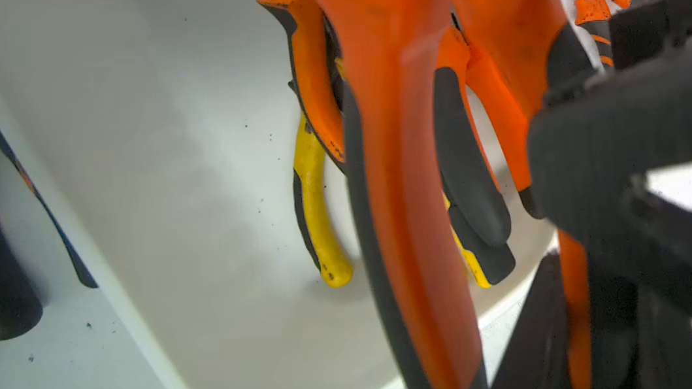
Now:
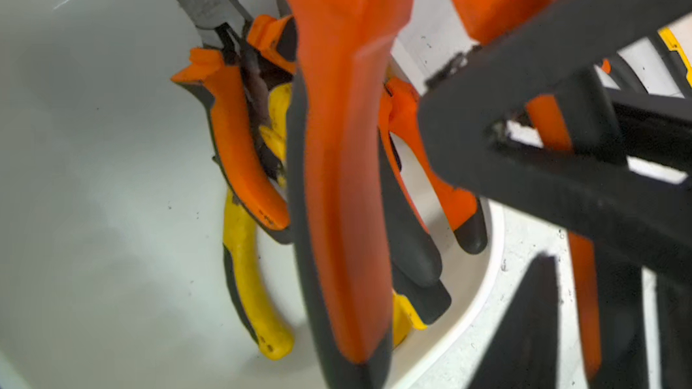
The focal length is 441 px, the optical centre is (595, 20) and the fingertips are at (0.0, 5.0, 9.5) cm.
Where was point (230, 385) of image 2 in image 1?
[291, 305]
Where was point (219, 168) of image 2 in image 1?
[295, 95]
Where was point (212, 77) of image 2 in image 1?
[295, 3]
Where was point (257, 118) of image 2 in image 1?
[334, 51]
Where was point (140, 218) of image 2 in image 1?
[219, 133]
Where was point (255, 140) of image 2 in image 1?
[331, 71]
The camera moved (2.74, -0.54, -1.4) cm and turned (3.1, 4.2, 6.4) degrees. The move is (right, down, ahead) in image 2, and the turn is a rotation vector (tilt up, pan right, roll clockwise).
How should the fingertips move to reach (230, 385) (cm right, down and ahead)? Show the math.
Match in image 1: (291, 305)
Lens distortion: small
Corrected for the turn = (291, 305) rotated by (-3.1, -4.2, -6.4) degrees = (266, 395)
Shift in x = 266 − 230 = 36 px
Pixels from centre = 266 − 595 = -329 px
Depth = (focal length × move right − pixels from centre × move ahead) / shift = (441 × 2.74 − (-329) × (-1.4)) / 36 = (1208.34 − 460.6) / 36 = 747.74 / 36 = 20.8 cm
Right of the camera ≈ -17.4 cm
Down from the camera ≈ 16.2 cm
From the fingertips = (right, down, depth) − fingertips = (-17.4, 16.2, 20.8) − (0.0, 5.0, 9.5) = (-17.4, 11.2, 11.3) cm
Would closing now pinch that exact spot? no
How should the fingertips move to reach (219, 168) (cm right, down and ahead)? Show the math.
Match in image 1: (295, 95)
Lens distortion: small
Corrected for the turn = (295, 95) rotated by (-3.1, -4.2, -6.4) degrees = (253, 162)
Shift in x = 253 − 219 = 34 px
Pixels from centre = 253 − 595 = -342 px
Depth = (focal length × move right − pixels from centre × move ahead) / shift = (441 × 2.74 − (-342) × (-1.4)) / 34 = (1208.34 − 478.8) / 34 = 729.54 / 34 = 21.5 cm
Right of the camera ≈ -18.5 cm
Down from the camera ≈ 6.8 cm
From the fingertips = (right, down, depth) − fingertips = (-18.5, 6.8, 21.5) − (0.0, 5.0, 9.5) = (-18.5, 1.8, 12.0) cm
Would closing now pinch that exact spot? no
